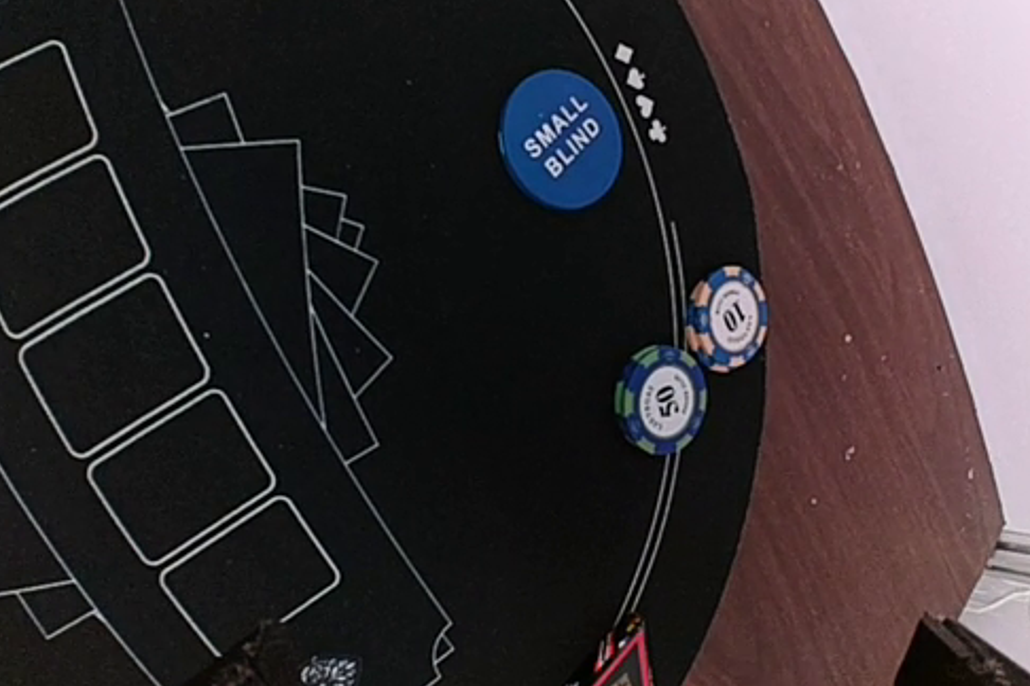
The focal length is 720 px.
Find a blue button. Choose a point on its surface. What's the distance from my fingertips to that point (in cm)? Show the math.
Where the fingertips would meet: at (606, 678), depth ≈ 9.2 cm
Blue button: at (558, 128), depth ≈ 23.9 cm
Ahead = object depth - fingertip depth = 23.9 - 9.2 = 14.7 cm
Right of the fingertips ≈ -1.4 cm
Down from the fingertips ≈ -11.0 cm
Total distance = sqrt(ahead^2 + right^2 + down^2) = sqrt(14.7^2 + (-1.4)^2 + (-11.0)^2) = 18.4 cm
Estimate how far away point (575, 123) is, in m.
0.243
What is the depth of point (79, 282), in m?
0.154
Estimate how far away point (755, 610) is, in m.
0.303
